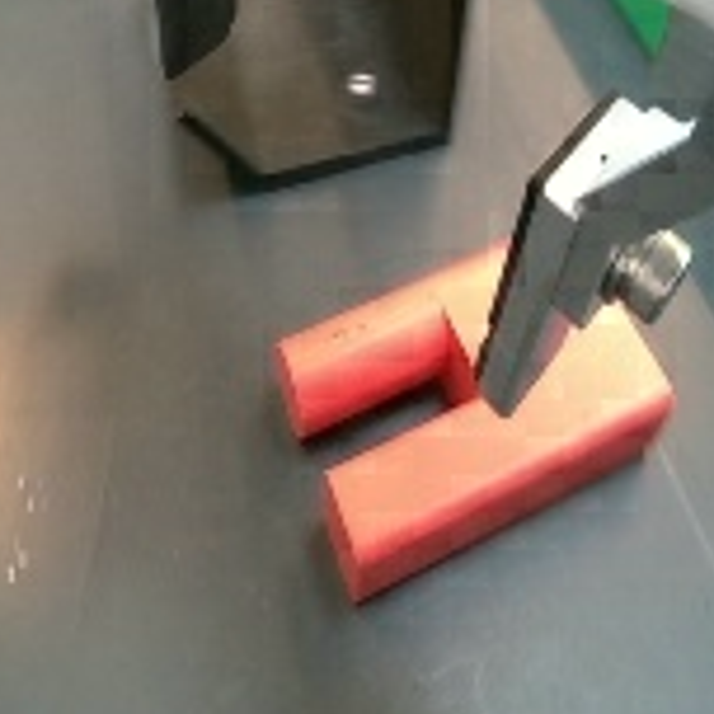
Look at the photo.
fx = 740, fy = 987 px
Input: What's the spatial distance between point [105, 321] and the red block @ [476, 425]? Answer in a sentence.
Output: It's about 12.9 centimetres.
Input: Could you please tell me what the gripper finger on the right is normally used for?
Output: It is normally used for grasping and holding objects.
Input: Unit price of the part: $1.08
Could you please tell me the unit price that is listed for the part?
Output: $1.08
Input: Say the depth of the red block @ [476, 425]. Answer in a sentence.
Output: Its depth is about 21.0 centimetres.
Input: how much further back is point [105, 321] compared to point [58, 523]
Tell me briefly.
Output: 3.4 centimetres.
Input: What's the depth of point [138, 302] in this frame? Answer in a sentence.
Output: Point [138, 302] sits about 25.4 centimetres away.
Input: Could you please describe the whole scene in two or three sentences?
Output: A red, U-shaped block lies on a dark grey surface, with a grey gripper finger touching or hovering over it from the right. Behind it stands a dark, glossy object with an angular base, and a bit of green shows in the top right corner.
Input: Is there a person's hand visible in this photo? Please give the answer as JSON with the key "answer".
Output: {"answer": "no"}
